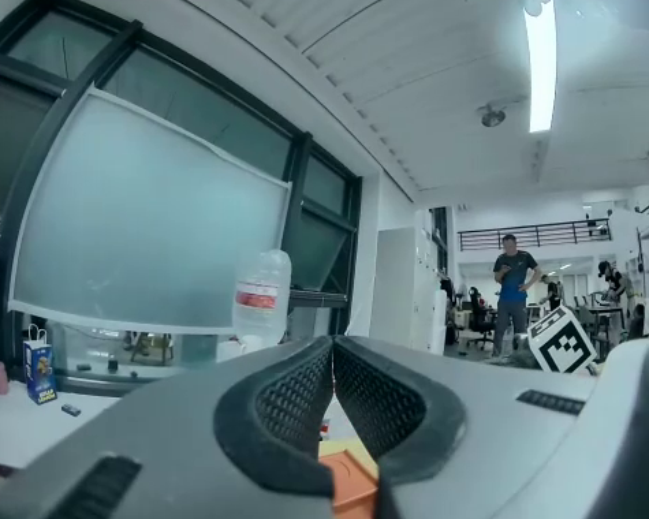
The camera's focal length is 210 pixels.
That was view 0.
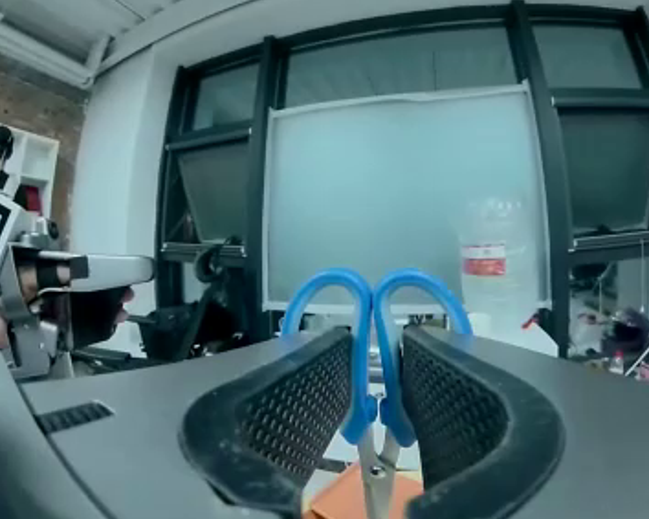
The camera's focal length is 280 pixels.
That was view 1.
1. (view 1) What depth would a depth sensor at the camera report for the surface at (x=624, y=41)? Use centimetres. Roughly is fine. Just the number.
77
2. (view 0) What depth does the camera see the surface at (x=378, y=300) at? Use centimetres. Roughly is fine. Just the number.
198
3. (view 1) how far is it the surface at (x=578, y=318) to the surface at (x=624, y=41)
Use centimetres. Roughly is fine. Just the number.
195
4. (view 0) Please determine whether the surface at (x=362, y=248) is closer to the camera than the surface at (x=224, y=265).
No
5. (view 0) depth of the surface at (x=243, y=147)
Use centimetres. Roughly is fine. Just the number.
146
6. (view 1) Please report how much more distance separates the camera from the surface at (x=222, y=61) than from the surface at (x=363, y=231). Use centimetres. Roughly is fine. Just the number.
30
